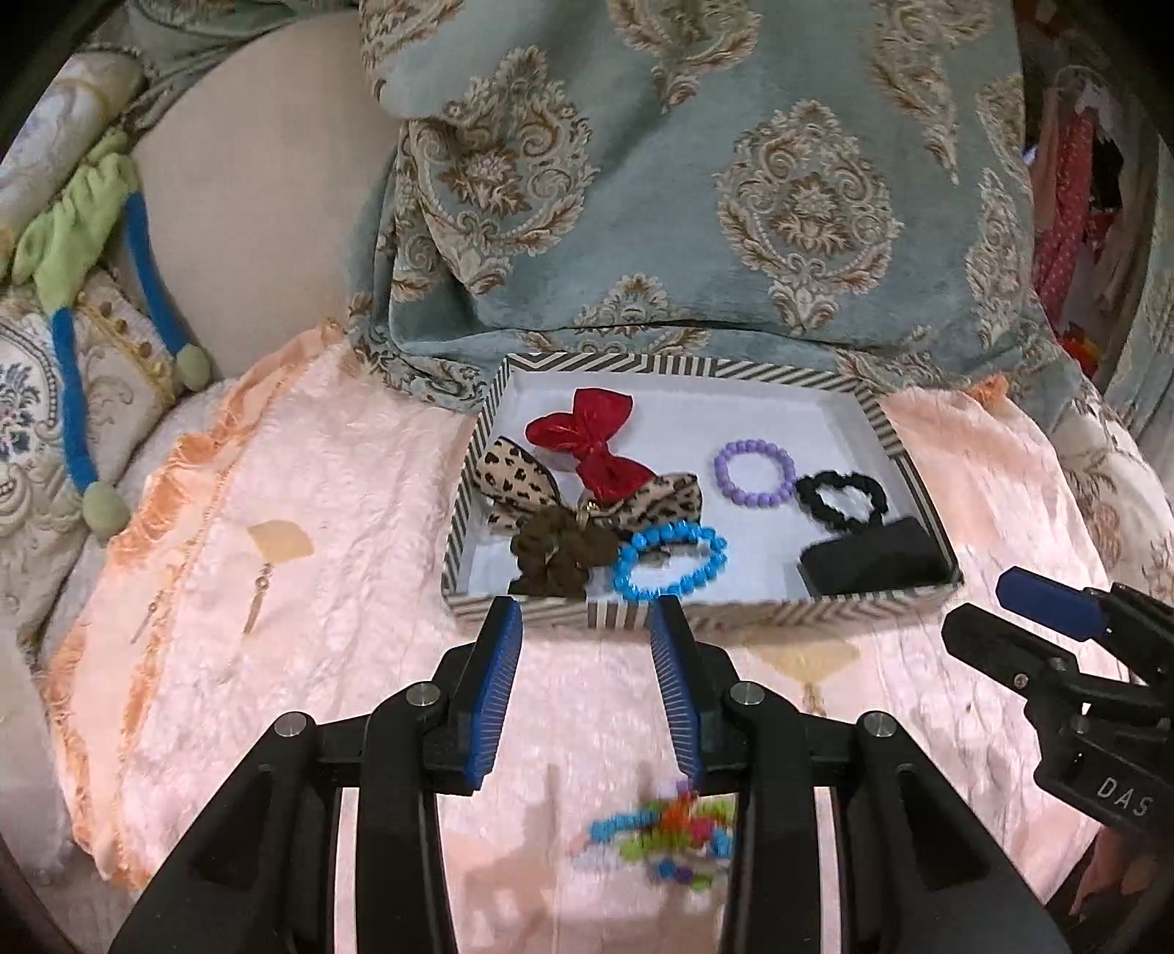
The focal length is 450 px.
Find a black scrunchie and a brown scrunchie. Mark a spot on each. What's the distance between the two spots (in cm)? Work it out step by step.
Black scrunchie: pixel (808, 488), depth ≈ 30.0 cm
Brown scrunchie: pixel (556, 551), depth ≈ 24.9 cm
Gap across the image ≈ 18.2 cm
Depth gap = 30.0 - 24.9 = 5.1 cm
Distance = sqrt(gap across the image^2 + depth gap^2) = sqrt(18.2^2 + 5.1^2) = 18.9 cm
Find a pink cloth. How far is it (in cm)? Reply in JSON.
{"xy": [336, 634], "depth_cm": 23.6}
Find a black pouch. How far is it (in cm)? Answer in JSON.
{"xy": [894, 555], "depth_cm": 23.3}
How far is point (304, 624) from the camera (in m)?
0.241
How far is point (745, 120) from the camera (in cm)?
30.4
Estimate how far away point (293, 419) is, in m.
0.359
